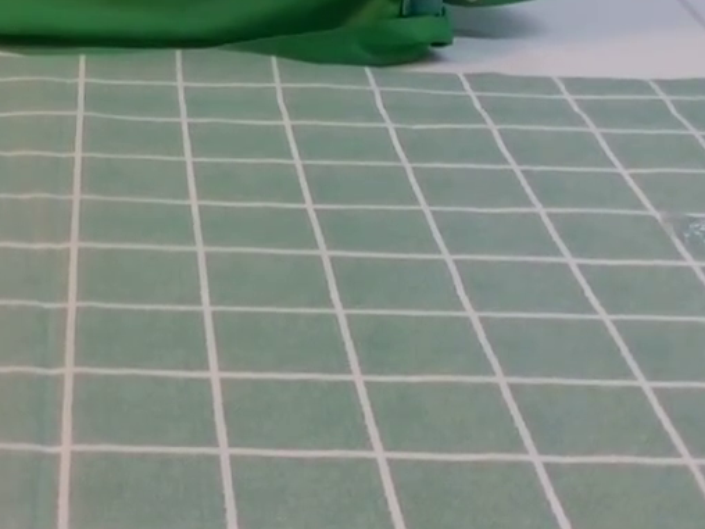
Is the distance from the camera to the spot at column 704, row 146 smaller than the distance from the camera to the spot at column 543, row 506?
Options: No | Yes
No
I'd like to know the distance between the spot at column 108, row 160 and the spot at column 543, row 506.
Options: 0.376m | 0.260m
0.260m
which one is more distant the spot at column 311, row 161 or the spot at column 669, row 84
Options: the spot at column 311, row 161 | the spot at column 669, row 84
the spot at column 669, row 84
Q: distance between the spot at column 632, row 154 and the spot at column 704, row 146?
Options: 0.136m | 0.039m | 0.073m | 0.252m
0.039m
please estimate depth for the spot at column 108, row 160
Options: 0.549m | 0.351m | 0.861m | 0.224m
0.549m
